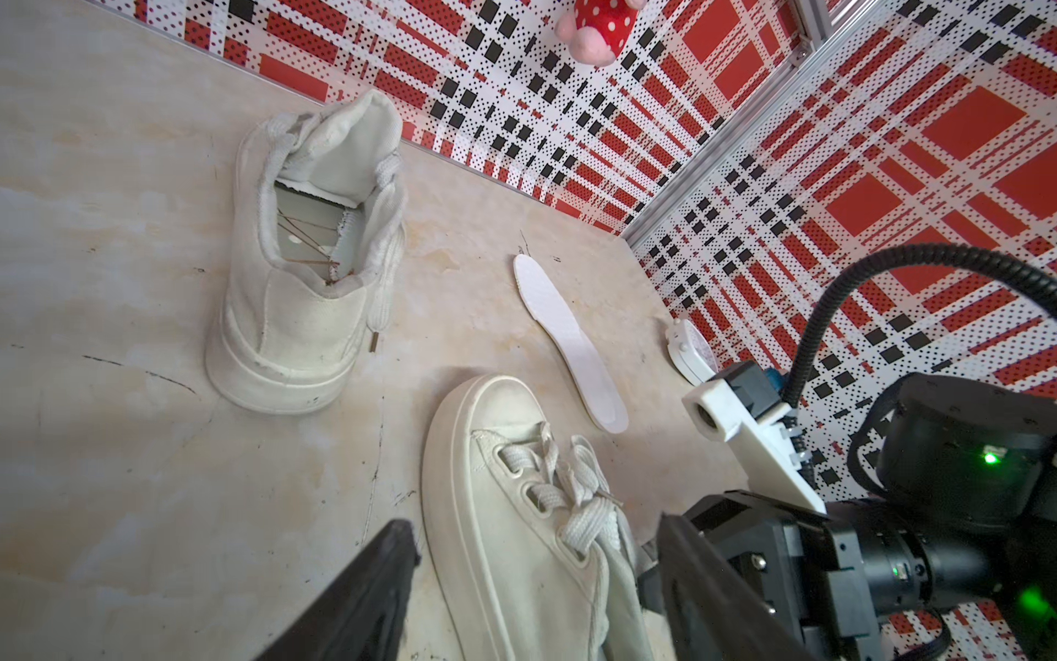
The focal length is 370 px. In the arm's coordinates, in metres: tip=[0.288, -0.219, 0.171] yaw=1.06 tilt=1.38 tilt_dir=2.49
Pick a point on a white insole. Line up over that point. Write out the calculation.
White insole: pixel (548, 308)
Where the gripper would land: (339, 655)
Gap right in the image ≈ 0.125 m
Gap up in the image ≈ 0.329 m
Image right, in the arm's axes = (cos(yaw), sin(yaw)) = (cos(1.06), sin(1.06)) = (0.489, 0.872)
Image up, in the arm's axes = (-sin(yaw), cos(yaw)) = (-0.872, 0.489)
Move = gap right × image right + gap up × image up = 0.125 × (0.489, 0.872) + 0.329 × (-0.872, 0.489) = (-0.226, 0.270) m
New position = tip + move = (0.288, -0.219) + (-0.226, 0.270) = (0.062, 0.051) m
Distance to move = √((-0.226)² + 0.270²) = 0.352 m
Already lined up (within 0.02 m)? 0.352 ≥ 0.02, so no
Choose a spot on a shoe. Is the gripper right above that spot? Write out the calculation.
Shoe: pixel (317, 235)
Where the gripper would land: (339, 655)
Gap right in the image ≈ -0.119 m
Gap up in the image ≈ 0.238 m
Image right, in the arm's axes = (cos(yaw), sin(yaw)) = (cos(1.06), sin(1.06)) = (0.489, 0.872)
Image up, in the arm's axes = (-sin(yaw), cos(yaw)) = (-0.872, 0.489)
Move = gap right × image right + gap up × image up = -0.119 × (0.489, 0.872) + 0.238 × (-0.872, 0.489) = (-0.266, 0.013) m
New position = tip + move = (0.288, -0.219) + (-0.266, 0.013) = (0.022, -0.206) m
Distance to move = √((-0.266)² + 0.013²) = 0.266 m
Lined up (within 0.02 m)? 0.266 ≥ 0.02, so no
